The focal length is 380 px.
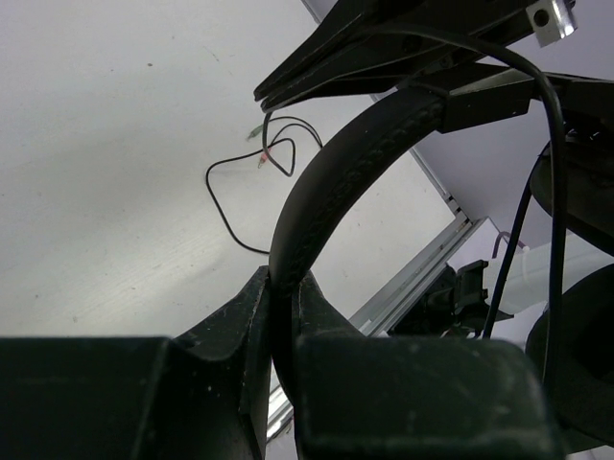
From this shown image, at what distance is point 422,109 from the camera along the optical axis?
9.6 cm

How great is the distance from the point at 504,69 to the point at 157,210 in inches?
17.92

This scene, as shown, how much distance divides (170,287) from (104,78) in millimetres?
308

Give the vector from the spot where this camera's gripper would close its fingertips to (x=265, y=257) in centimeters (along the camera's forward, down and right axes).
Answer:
(38.5, 1.7, -4.4)

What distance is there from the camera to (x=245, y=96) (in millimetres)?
620

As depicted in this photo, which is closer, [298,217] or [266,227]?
[298,217]

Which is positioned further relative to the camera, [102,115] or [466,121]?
[102,115]

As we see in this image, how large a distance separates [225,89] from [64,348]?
630mm

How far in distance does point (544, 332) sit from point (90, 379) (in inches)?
7.23

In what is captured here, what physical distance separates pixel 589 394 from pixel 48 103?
0.582m

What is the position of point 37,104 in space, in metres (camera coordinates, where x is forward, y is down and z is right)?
(0.462, -0.160, -0.325)

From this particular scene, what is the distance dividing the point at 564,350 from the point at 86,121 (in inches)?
21.38

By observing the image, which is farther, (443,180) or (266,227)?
(443,180)

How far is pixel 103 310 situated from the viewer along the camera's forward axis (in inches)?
16.49

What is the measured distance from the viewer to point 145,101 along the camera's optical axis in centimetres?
53.2

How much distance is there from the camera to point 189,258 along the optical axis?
1.590ft

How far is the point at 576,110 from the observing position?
4.33 inches

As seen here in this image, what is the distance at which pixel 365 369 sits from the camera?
3.1 centimetres

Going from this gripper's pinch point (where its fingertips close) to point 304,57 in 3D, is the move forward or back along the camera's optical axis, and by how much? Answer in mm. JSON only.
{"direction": "forward", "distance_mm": 25}

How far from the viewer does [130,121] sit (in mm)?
512

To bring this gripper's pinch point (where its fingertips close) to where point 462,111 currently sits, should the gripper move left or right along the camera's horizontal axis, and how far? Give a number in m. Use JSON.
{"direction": "right", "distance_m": 0.048}

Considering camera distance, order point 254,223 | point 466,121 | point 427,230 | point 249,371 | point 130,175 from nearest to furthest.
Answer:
point 249,371 → point 466,121 → point 130,175 → point 254,223 → point 427,230

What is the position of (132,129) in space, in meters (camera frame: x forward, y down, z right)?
(0.509, -0.141, -0.227)

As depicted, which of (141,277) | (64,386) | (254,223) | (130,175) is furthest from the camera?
(254,223)

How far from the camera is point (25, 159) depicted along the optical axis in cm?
43.5

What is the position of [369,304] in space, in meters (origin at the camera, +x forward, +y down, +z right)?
(0.591, 0.111, 0.110)

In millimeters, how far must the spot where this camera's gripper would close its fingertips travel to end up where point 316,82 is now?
95
